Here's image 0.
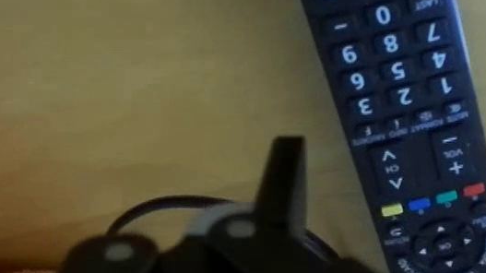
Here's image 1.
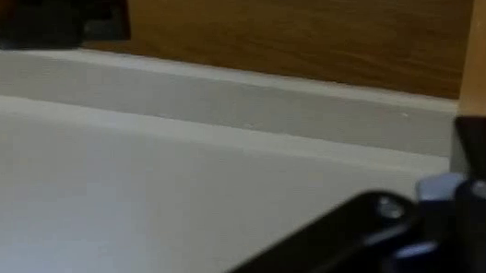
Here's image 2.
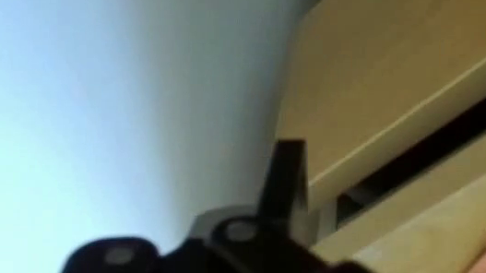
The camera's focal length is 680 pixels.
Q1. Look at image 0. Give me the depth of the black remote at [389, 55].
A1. 239 millimetres.

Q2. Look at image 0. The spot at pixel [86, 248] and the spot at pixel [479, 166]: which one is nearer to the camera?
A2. The spot at pixel [86, 248].

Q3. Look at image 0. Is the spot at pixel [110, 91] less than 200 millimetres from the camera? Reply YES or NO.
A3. NO.

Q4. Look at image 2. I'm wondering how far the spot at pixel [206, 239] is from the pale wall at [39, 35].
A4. 310 millimetres.

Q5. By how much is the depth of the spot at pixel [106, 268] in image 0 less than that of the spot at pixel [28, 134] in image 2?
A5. 255 millimetres.

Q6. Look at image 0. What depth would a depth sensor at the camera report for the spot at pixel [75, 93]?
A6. 284 millimetres.

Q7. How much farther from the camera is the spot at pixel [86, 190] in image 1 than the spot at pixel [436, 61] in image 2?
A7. 357 millimetres.

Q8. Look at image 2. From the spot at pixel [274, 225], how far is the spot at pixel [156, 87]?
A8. 327 millimetres.

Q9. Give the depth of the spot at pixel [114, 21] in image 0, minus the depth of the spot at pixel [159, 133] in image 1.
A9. -465 millimetres.

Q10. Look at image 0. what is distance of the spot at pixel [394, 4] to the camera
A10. 229 millimetres.

